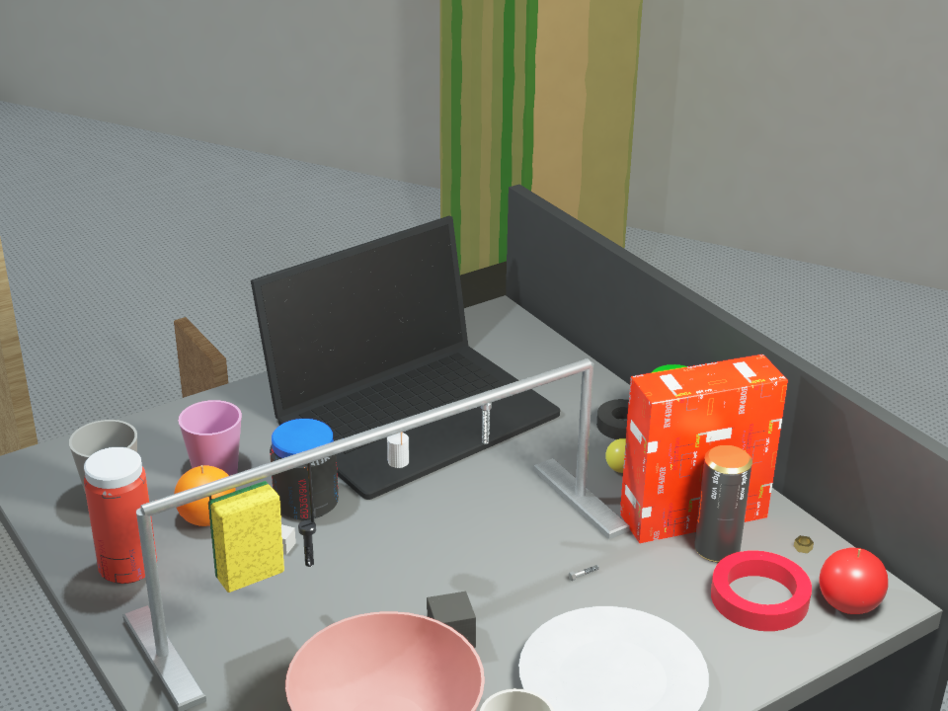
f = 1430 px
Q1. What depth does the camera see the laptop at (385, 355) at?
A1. 195 cm

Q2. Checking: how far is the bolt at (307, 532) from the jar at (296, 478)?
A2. 17 cm

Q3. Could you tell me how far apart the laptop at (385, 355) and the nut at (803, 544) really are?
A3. 62 cm

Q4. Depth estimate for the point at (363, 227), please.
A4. 446 cm

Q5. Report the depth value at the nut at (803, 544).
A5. 166 cm

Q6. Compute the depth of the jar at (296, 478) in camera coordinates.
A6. 167 cm

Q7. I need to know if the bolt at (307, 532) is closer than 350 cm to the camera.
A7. yes

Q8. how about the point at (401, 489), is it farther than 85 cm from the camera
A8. yes

